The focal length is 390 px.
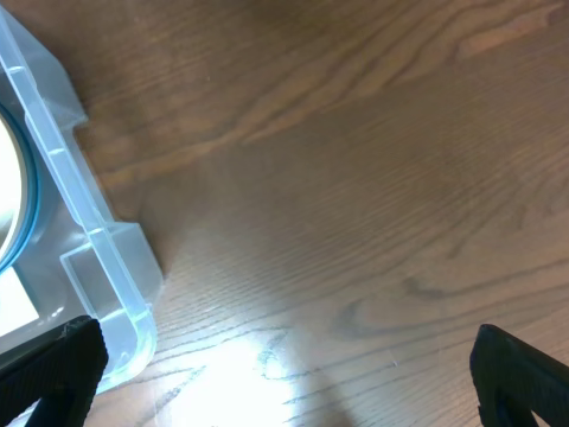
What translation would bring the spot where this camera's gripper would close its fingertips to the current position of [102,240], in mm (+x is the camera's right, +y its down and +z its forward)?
(-105, -19, 128)

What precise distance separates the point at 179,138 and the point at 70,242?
135mm

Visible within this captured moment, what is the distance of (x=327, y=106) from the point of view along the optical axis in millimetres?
358

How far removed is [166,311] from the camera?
0.357m

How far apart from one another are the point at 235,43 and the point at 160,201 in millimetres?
159

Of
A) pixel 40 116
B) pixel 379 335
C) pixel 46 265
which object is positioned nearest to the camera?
pixel 40 116

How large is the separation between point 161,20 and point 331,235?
0.249 meters

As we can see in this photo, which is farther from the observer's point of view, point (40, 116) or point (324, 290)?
point (324, 290)

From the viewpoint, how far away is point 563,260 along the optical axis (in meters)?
0.386

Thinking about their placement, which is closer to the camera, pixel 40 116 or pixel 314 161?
pixel 40 116

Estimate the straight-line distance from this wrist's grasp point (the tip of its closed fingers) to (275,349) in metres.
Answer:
0.289

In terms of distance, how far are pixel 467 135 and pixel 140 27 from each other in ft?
1.052

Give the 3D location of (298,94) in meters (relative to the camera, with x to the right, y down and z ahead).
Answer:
(0.013, -0.110, 0.356)

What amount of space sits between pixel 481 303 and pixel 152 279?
316mm

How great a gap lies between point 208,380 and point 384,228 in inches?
8.72

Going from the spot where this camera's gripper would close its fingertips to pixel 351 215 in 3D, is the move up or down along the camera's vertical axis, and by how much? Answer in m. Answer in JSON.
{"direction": "up", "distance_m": 0.033}

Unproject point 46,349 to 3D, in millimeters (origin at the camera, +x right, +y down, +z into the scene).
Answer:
(-48, 28, 77)

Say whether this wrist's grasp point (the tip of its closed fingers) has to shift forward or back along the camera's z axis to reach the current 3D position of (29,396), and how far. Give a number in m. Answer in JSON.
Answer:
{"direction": "back", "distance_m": 0.025}

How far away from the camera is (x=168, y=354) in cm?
36.0

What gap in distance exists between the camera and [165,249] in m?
0.354

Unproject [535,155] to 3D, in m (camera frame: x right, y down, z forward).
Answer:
(0.247, -0.057, 0.377)

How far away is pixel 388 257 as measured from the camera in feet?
1.217

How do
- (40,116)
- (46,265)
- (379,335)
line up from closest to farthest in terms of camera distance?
1. (40,116)
2. (46,265)
3. (379,335)

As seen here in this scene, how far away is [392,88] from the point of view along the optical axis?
1.189ft

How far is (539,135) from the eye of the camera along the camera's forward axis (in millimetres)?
376

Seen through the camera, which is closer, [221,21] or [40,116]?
[40,116]

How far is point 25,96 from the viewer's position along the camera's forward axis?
0.718ft
